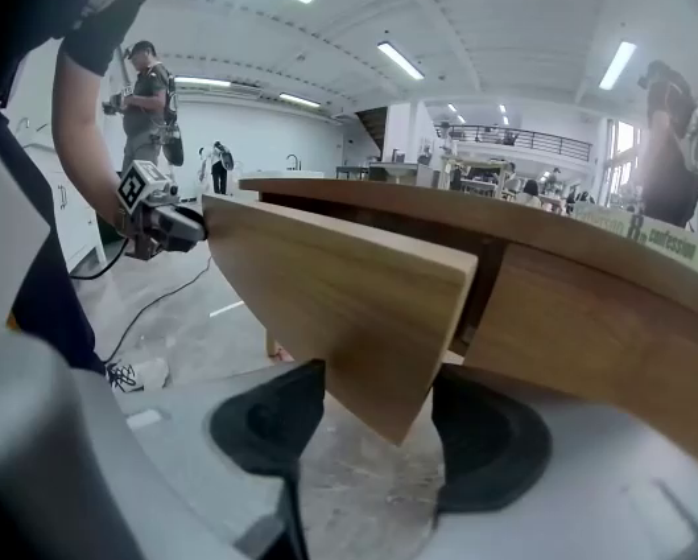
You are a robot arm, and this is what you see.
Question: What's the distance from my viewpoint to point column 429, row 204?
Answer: ~8.7cm

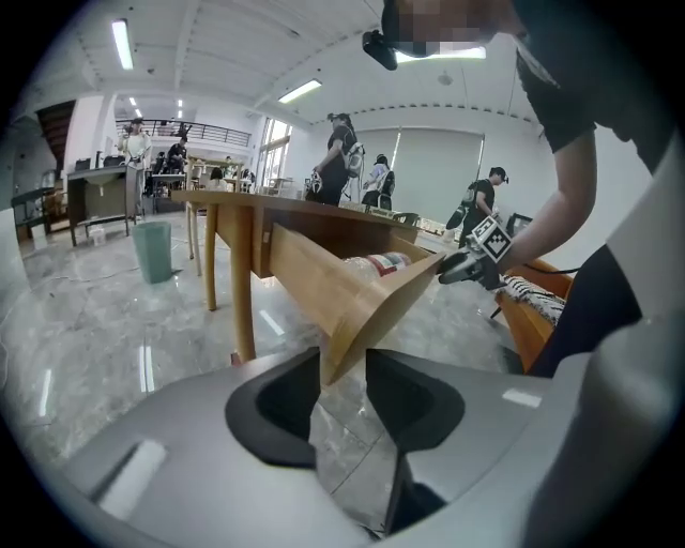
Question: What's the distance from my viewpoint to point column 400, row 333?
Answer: ~69.6cm

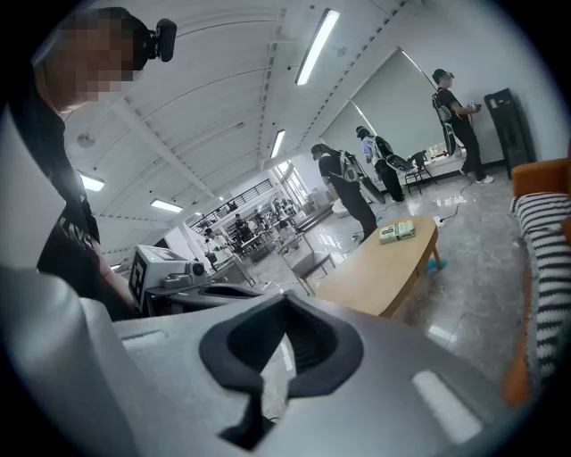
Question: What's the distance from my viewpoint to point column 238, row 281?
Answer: ~250.6cm

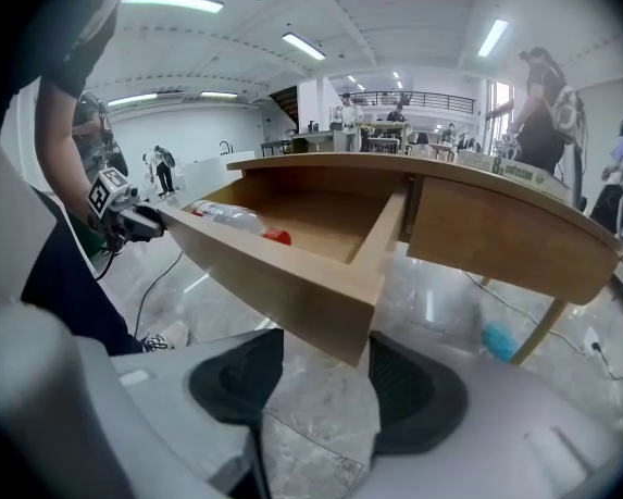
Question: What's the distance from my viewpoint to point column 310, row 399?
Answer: ~29.7cm

